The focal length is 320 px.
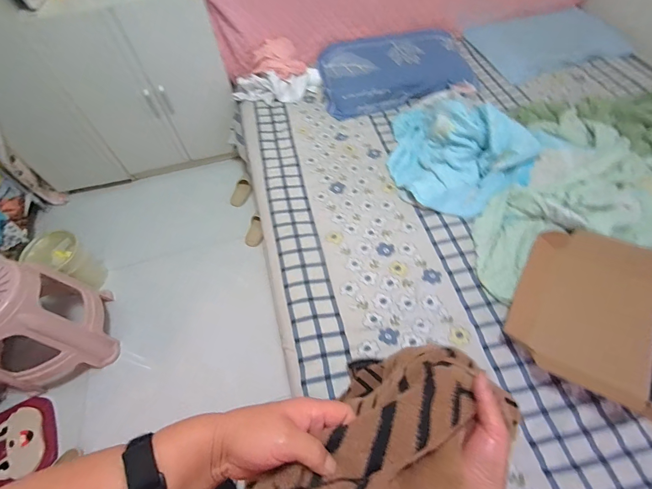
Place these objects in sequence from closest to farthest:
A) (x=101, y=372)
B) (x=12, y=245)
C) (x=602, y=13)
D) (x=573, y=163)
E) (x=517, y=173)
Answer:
(x=573, y=163) < (x=517, y=173) < (x=101, y=372) < (x=12, y=245) < (x=602, y=13)

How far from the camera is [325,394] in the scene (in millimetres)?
815

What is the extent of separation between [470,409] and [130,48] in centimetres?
183.3

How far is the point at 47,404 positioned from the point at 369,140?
1.622 meters

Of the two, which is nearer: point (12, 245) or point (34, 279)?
point (34, 279)

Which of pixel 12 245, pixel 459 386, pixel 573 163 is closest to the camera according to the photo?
pixel 459 386

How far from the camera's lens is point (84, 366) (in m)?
1.256

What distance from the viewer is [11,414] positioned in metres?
1.179

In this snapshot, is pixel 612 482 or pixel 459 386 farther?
pixel 612 482

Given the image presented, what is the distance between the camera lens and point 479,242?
103.4cm

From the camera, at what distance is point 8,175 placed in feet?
5.136

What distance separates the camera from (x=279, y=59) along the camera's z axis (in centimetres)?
146.4

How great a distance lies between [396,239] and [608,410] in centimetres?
68.7

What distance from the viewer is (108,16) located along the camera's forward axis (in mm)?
1334

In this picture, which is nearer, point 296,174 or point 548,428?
point 548,428

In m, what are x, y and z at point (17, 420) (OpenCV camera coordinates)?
(-1.116, 0.636, 1.158)

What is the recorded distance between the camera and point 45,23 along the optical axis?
1269 millimetres

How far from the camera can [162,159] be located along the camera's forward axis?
1.800 m

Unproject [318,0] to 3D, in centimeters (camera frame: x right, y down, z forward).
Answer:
(-3.5, -112.7, 147.6)

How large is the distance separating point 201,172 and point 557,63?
1910 millimetres

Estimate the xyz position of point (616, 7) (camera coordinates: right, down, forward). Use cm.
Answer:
(158.3, -129.4, 174.6)

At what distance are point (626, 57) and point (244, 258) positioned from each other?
7.082ft

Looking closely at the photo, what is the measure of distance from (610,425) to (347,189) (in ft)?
3.180
